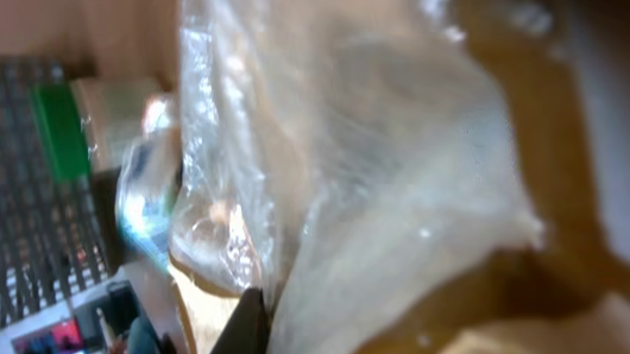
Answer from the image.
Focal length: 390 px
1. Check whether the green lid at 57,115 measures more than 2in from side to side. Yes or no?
no
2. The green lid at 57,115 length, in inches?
2.5in
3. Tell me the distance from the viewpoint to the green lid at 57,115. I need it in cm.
24.2cm
